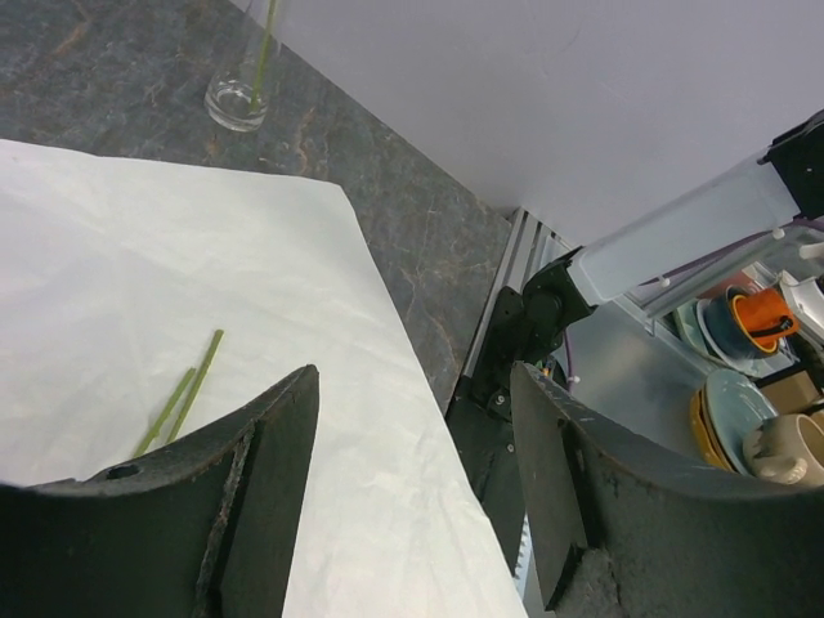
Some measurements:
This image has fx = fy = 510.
If a vertical line through the gripper splits the frame and I delete the piece lacking the thin green stem at 219,334, is it the left or right piece that gets deleted?
[A] left
[B] right
B
Which side of the thin green stem at 219,334 do I nudge, left or right, so it ends up closer to the middle of the image?
[A] left
[B] right
A
